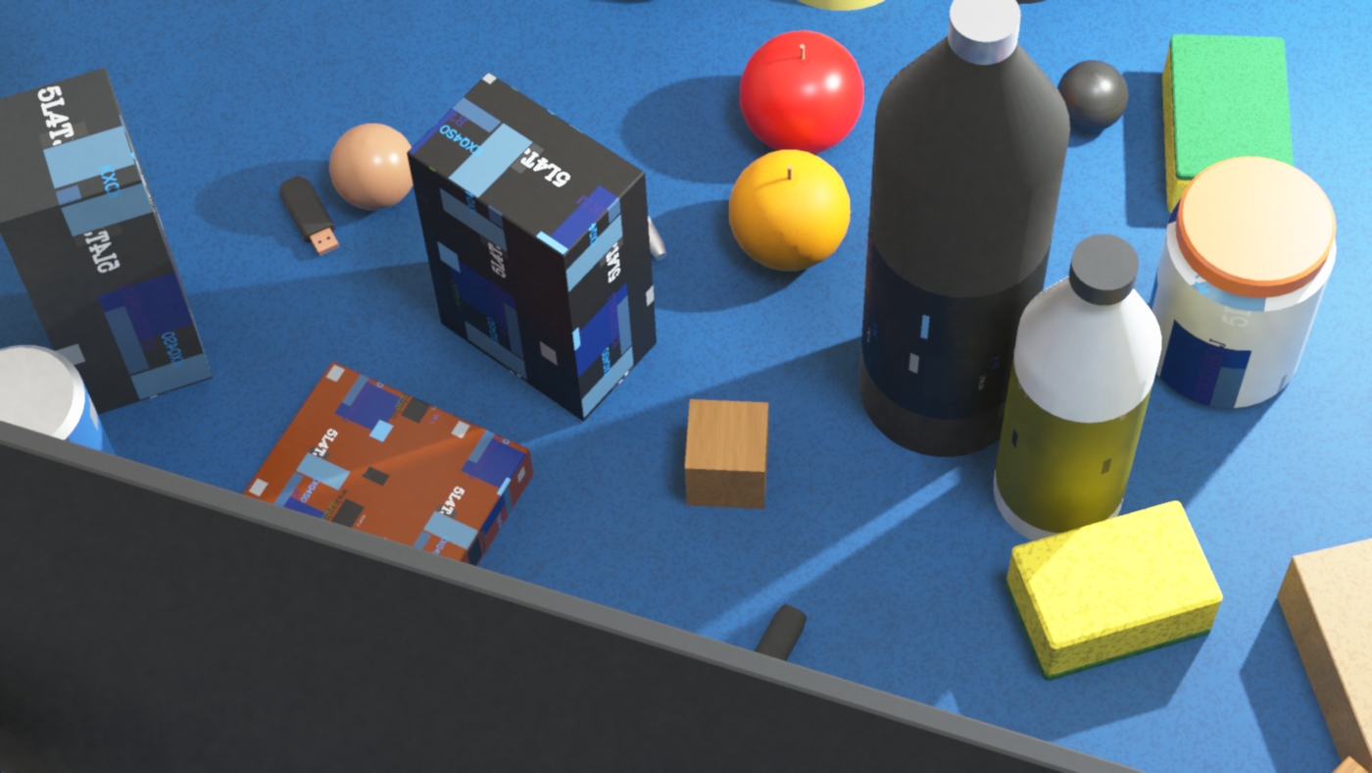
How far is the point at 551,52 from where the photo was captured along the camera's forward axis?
4.884 feet

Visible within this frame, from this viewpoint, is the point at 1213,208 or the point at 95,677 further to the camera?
the point at 1213,208

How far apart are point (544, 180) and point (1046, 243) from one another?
0.243m

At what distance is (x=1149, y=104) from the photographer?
1.459 m

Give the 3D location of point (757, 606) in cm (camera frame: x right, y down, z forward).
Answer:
(3.6, 11.1, 130.6)

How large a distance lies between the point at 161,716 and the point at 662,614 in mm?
346

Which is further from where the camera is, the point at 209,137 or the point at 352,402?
the point at 209,137

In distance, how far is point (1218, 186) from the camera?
4.208 feet

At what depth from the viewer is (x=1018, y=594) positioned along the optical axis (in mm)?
1284

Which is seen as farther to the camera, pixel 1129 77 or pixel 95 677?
pixel 1129 77

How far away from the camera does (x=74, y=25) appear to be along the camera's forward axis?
1508 mm

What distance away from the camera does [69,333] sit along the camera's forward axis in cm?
130.3

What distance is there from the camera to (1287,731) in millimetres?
1264

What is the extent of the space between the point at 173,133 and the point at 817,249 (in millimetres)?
380

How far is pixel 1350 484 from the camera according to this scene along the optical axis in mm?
1332

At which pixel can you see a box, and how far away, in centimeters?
(536, 244), 123.7 centimeters

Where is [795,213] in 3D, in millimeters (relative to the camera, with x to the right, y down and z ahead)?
(58, -91, 1360)

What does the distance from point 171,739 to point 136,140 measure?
1.707 ft
